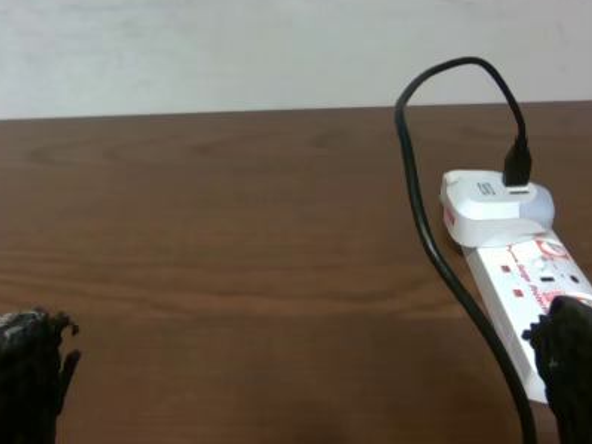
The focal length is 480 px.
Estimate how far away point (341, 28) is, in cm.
56.9
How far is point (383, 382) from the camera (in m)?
0.275
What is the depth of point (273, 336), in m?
0.309
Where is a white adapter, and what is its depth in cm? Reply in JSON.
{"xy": [497, 216], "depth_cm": 33.0}
